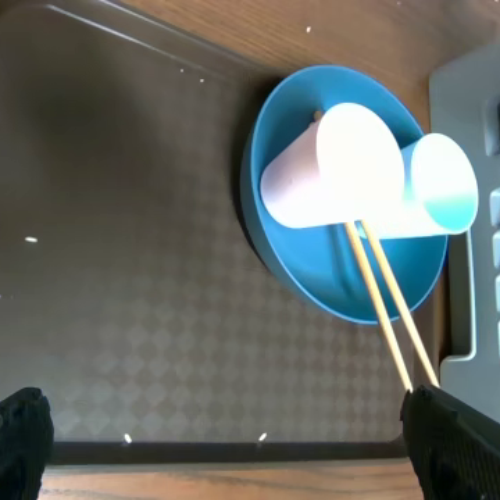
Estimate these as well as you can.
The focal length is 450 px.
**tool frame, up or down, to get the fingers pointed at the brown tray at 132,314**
down

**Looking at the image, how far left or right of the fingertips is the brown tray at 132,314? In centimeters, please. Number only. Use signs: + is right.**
-5.9

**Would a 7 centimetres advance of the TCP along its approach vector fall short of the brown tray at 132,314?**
Yep

